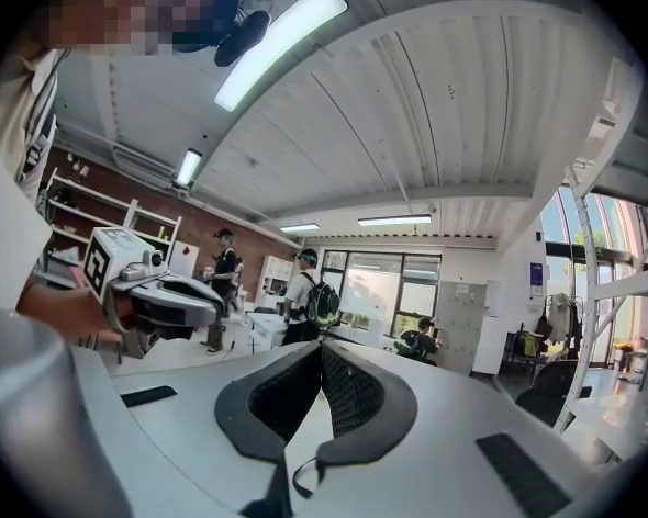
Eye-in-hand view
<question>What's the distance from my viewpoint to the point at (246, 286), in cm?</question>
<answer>~464.4 cm.</answer>
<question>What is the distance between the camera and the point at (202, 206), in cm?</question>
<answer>~346.4 cm.</answer>
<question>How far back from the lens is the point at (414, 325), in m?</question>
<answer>~3.576 m.</answer>
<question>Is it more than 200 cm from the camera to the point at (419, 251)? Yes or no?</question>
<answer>Yes.</answer>
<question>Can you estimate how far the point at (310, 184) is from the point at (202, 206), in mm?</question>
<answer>~2905 mm.</answer>
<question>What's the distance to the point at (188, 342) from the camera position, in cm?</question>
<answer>~195.2 cm.</answer>
